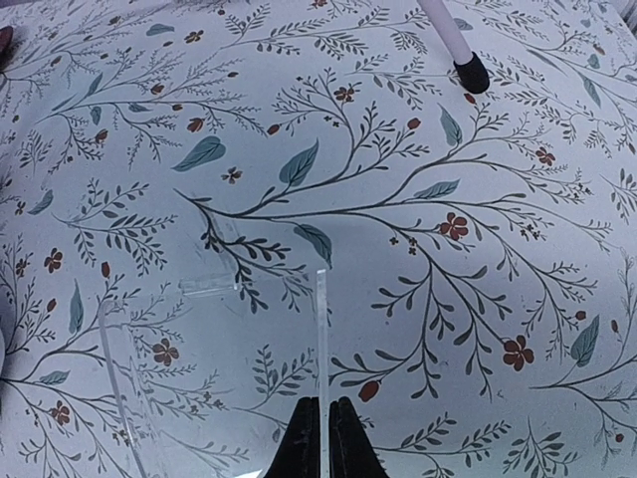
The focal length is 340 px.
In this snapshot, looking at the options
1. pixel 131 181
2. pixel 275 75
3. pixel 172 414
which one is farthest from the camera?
pixel 275 75

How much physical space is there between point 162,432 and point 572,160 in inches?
11.72

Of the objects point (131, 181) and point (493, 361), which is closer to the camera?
point (493, 361)

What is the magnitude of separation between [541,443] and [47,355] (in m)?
0.288

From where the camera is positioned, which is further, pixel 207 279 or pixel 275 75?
pixel 275 75

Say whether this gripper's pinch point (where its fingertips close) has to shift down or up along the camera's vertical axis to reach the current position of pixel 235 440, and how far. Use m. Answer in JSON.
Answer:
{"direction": "down", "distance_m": 0.045}

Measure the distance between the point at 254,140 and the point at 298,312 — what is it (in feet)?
0.336

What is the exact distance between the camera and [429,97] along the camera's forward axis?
20.0cm

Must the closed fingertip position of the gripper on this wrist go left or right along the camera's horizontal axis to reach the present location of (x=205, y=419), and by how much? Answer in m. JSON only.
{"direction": "left", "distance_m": 0.057}

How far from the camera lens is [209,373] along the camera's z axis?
15.0 cm

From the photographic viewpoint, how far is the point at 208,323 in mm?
158

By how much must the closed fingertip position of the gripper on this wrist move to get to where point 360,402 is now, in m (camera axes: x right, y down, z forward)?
(0.018, 0.025, 0.051)

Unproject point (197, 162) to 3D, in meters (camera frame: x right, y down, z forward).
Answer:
(-0.073, -0.044, 0.189)

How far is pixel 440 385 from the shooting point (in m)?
0.145

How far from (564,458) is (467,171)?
0.177 metres

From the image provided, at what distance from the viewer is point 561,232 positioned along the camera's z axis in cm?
16.7

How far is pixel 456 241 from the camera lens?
16.8cm

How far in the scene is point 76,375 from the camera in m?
0.149

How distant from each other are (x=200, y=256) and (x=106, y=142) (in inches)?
4.72

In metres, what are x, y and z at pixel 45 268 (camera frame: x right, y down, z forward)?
(-0.179, 0.020, 0.171)

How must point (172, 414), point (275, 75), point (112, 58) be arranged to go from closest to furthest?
point (172, 414) < point (275, 75) < point (112, 58)

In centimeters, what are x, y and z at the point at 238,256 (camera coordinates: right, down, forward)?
(-4.2, 1.0, 17.0)

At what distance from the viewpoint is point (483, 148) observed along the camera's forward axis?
0.612 ft

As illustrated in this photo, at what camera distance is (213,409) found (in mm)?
144

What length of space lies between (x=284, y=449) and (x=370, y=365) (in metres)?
0.091

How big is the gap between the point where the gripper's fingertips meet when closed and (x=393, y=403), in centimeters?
6.5

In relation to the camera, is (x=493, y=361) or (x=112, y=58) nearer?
(x=493, y=361)
